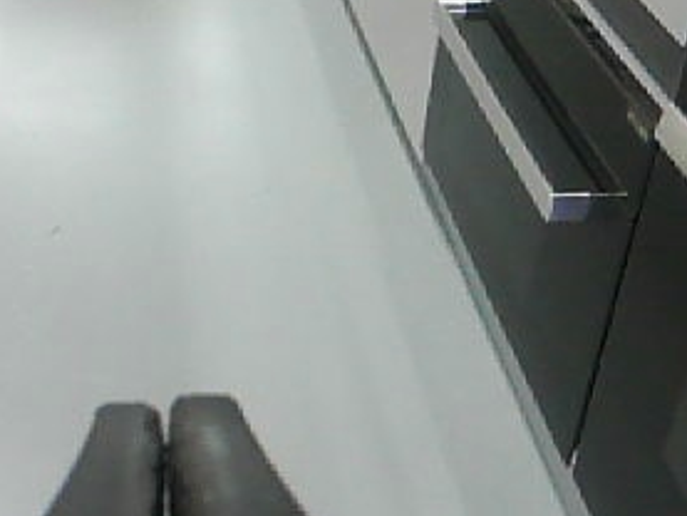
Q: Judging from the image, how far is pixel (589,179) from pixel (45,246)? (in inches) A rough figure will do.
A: Roughly 32 in.
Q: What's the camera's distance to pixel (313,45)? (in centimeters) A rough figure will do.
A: I'd say 226 cm.
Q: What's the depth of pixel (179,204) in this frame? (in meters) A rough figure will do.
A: Roughly 1.79 m from the viewpoint.
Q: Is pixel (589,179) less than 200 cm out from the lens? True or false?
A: True
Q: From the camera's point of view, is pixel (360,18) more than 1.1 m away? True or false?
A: True
